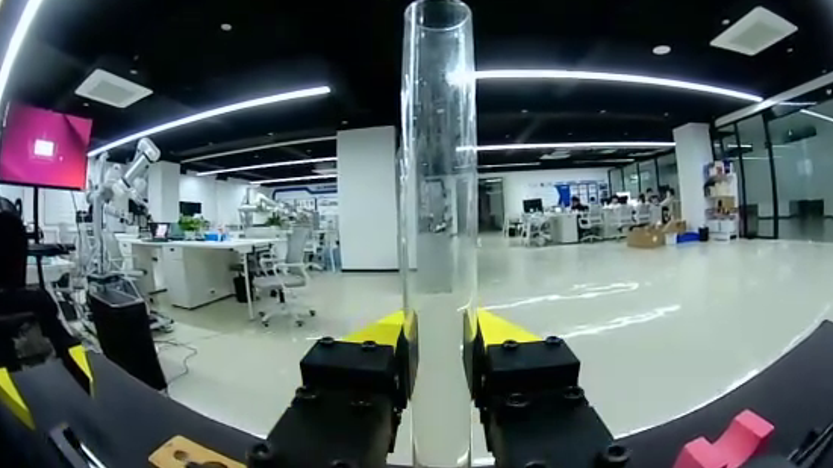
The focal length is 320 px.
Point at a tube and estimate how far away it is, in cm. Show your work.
Location: (436, 165)
Endpoints: (400, 266), (476, 266)
Apparent size = 476 - 400 = 76 px
True size ~ 2.4 cm
Distance from the camera = focal length * true size / apparent size = 320 * 2.4 / 76 = 10.1 cm
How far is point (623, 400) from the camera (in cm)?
122.1
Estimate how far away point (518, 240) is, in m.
5.649
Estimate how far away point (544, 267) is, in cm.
437.3
